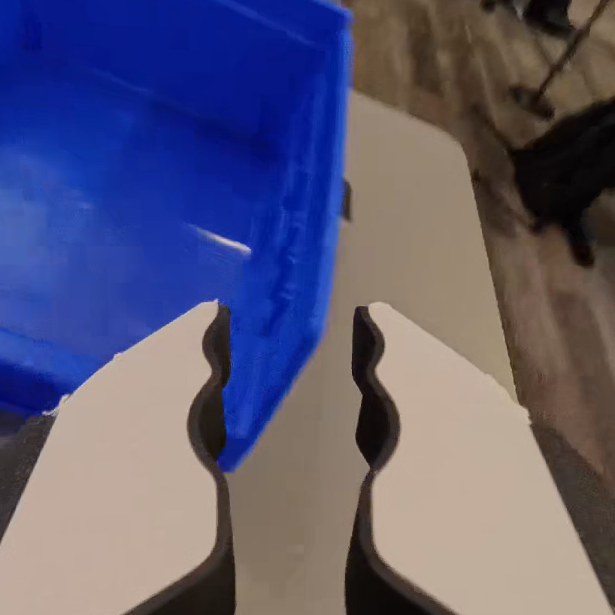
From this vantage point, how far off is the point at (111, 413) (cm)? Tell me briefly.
I'd say 9.1 cm.
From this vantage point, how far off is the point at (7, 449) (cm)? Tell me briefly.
I'd say 8.3 cm.
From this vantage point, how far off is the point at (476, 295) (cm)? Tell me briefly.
I'd say 43.8 cm.
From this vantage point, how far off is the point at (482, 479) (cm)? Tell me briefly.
I'd say 8.2 cm.
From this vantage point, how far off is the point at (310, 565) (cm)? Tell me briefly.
I'd say 25.0 cm.
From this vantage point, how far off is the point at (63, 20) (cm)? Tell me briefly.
I'd say 40.1 cm.
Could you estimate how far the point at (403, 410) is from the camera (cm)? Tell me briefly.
Looks like 9.4 cm.
